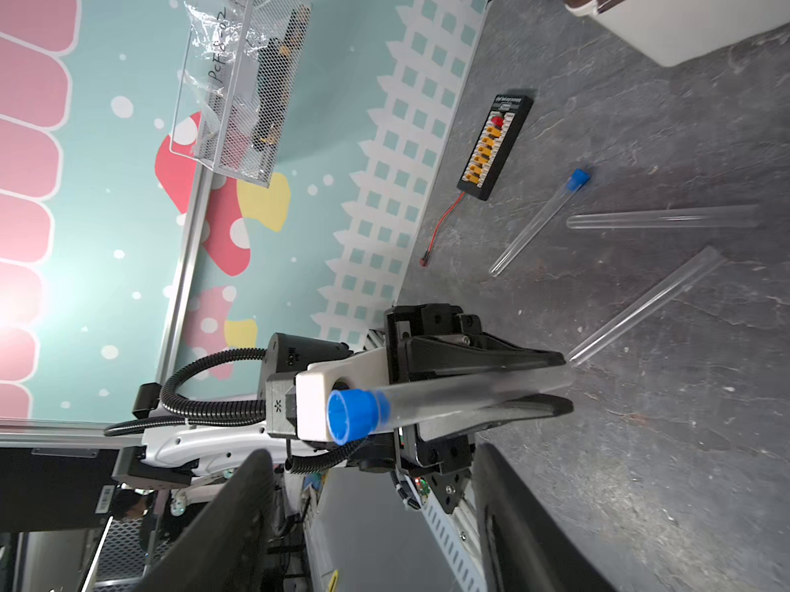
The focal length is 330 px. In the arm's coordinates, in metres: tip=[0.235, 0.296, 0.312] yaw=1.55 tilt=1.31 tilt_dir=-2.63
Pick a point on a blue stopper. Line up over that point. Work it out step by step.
Blue stopper: at (351, 415)
Where the gripper would land: (788, 488)
Gap right in the image ≈ -0.015 m
Gap up in the image ≈ 0.018 m
Image right, in the arm's axes = (cos(yaw), sin(yaw)) = (cos(1.55), sin(1.55)) = (0.021, 1.000)
Image up, in the arm's axes = (-sin(yaw), cos(yaw)) = (-1.000, 0.021)
Move = gap right × image right + gap up × image up = -0.015 × (0.021, 1.000) + 0.018 × (-1.000, 0.021) = (-0.018, -0.015) m
New position = tip + move = (0.235, 0.296) + (-0.018, -0.015) = (0.217, 0.281) m
Distance to move = √((-0.018)² + (-0.015)²) = 0.023 m
Already lined up (within 0.02 m)? 0.023 ≥ 0.02, so no
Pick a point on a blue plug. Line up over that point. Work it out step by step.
Blue plug: at (577, 179)
Where the gripper would land: (788, 488)
Gap right in the image ≈ -0.038 m
Gap up in the image ≈ 0.285 m
Image right, in the arm's axes = (cos(yaw), sin(yaw)) = (cos(1.55), sin(1.55)) = (0.021, 1.000)
Image up, in the arm's axes = (-sin(yaw), cos(yaw)) = (-1.000, 0.021)
Move = gap right × image right + gap up × image up = -0.038 × (0.021, 1.000) + 0.285 × (-1.000, 0.021) = (-0.286, -0.032) m
New position = tip + move = (0.235, 0.296) + (-0.286, -0.032) = (-0.051, 0.264) m
Distance to move = √((-0.286)² + (-0.032)²) = 0.288 m
Already lined up (within 0.02 m)? 0.288 ≥ 0.02, so no
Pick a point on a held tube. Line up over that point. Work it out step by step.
Held tube: at (466, 394)
Where the gripper would land: (788, 488)
Gap right in the image ≈ -0.022 m
Gap up in the image ≈ 0.033 m
Image right, in the arm's axes = (cos(yaw), sin(yaw)) = (cos(1.55), sin(1.55)) = (0.021, 1.000)
Image up, in the arm's axes = (-sin(yaw), cos(yaw)) = (-1.000, 0.021)
Move = gap right × image right + gap up × image up = -0.022 × (0.021, 1.000) + 0.033 × (-1.000, 0.021) = (-0.033, -0.021) m
New position = tip + move = (0.235, 0.296) + (-0.033, -0.021) = (0.202, 0.275) m
Distance to move = √((-0.033)² + (-0.021)²) = 0.039 m
Already lined up (within 0.02 m)? 0.039 ≥ 0.02, so no
